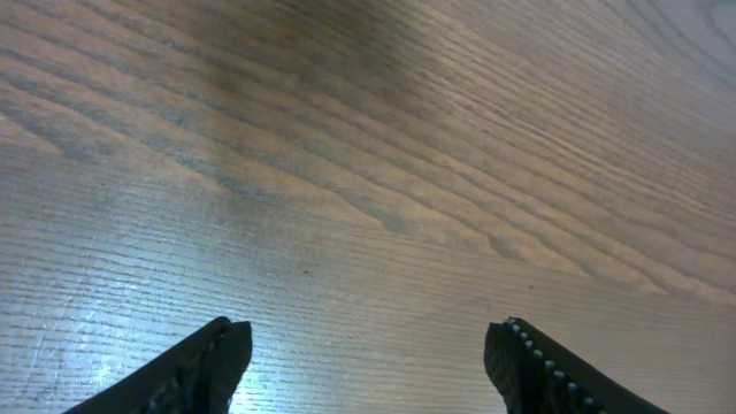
Q: Quick one: depth of the surface at <235, 138>? Report lengths in cm. Leave out the unit.
A: 19.0
Q: Quick one: depth of the surface at <303, 133>? Report lengths in cm. Leave out the unit.
A: 20.2
Q: Quick one: depth of the surface at <255, 300>? Report lengths in cm. Leave out the unit.
A: 20.1
Q: Quick one: depth of the surface at <276, 288>? Report lengths in cm. Leave out the unit.
A: 20.5
Q: Quick one: depth of the surface at <591, 357>? Report lengths in cm. Leave out the unit.
A: 30.4
Q: Quick one: depth of the surface at <698, 263>? Report lengths in cm. Leave out the unit.
A: 34.5
Q: I want to know how far the surface at <452, 366> is from the camera. Report lengths in cm. Leave out the unit.
A: 25.3
Q: distance the surface at <255, 300> and the surface at <452, 366>
Report lengths in cm. Leave out the unit.
A: 14.1
